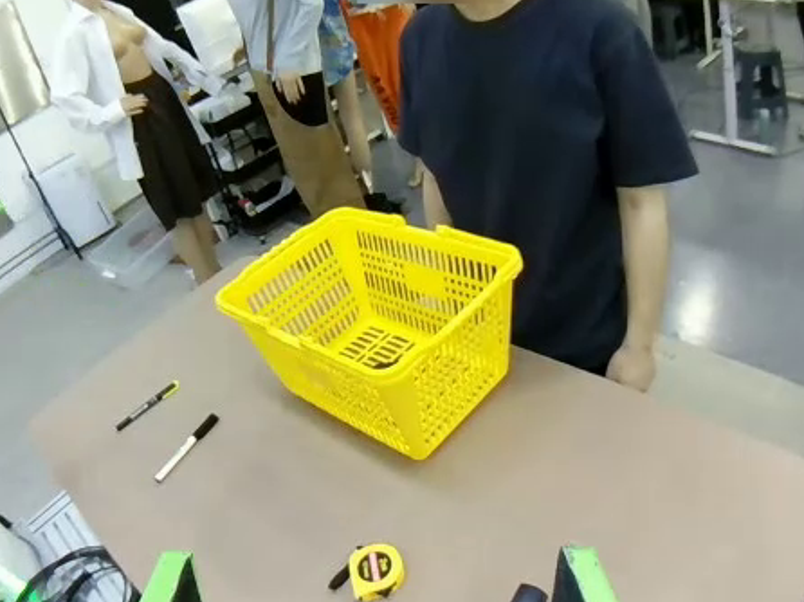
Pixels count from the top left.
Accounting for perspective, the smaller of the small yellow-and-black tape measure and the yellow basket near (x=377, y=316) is the small yellow-and-black tape measure.
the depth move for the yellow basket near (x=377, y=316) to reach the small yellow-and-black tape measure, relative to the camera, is closer
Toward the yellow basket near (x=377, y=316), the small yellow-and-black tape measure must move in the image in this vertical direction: up.
